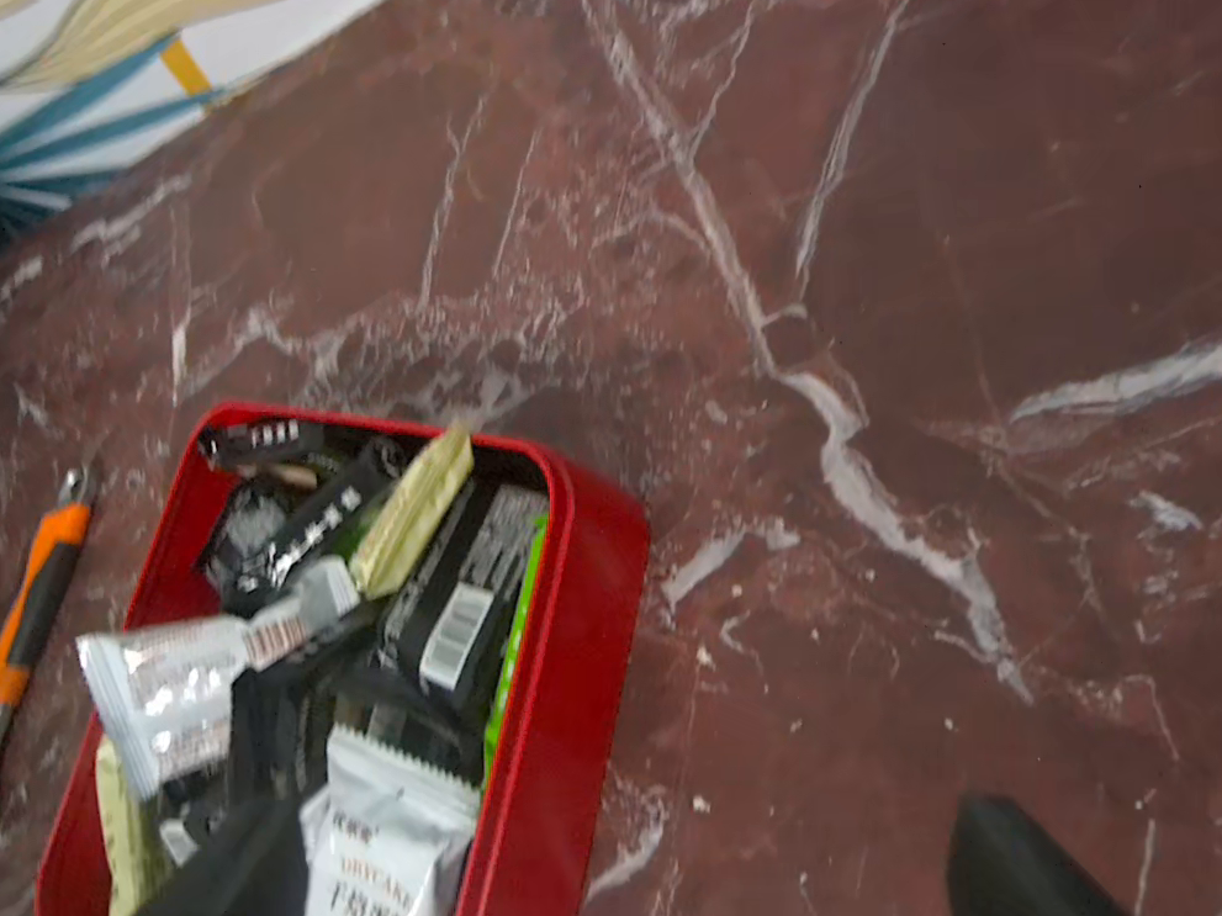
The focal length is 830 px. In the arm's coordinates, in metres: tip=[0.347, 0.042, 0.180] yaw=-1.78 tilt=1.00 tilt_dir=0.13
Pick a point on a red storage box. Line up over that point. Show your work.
Red storage box: at (530, 856)
Spot straight below the gripper: (906, 815)
Gap right in the image ≈ -0.098 m
Gap up in the image ≈ -0.010 m
Image right, in the arm's axes = (cos(yaw), sin(yaw)) = (cos(-1.78), sin(-1.78)) = (-0.208, -0.978)
Image up, in the arm's axes = (-sin(yaw), cos(yaw)) = (0.978, -0.208)
Move = gap right * image right + gap up * image up = -0.098 * (-0.208, -0.978) + (-0.010) * (0.978, -0.208) = (0.011, 0.098) m
Target = tip + move = (0.347, 0.042) + (0.011, 0.098) = (0.358, 0.140) m
Length of the move = sqrt(0.011^2 + 0.098^2) = 0.099 m
Lined up before moving (within 0.02 m)? 0.099 >= 0.02, so no
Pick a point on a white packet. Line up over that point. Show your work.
White packet: at (390, 835)
Spot straight below the gripper: (906, 815)
Gap right in the image ≈ -0.131 m
Gap up in the image ≈ -0.005 m
Image right, in the arm's axes = (cos(yaw), sin(yaw)) = (cos(-1.78), sin(-1.78)) = (-0.208, -0.978)
Image up, in the arm's axes = (-sin(yaw), cos(yaw)) = (0.978, -0.208)
Move = gap right * image right + gap up * image up = -0.131 * (-0.208, -0.978) + (-0.005) * (0.978, -0.208) = (0.022, 0.129) m
Target = tip + move = (0.347, 0.042) + (0.022, 0.129) = (0.369, 0.171) m
Length of the move = sqrt(0.022^2 + 0.129^2) = 0.131 m
Lined up before moving (within 0.02 m)? 0.131 >= 0.02, so no
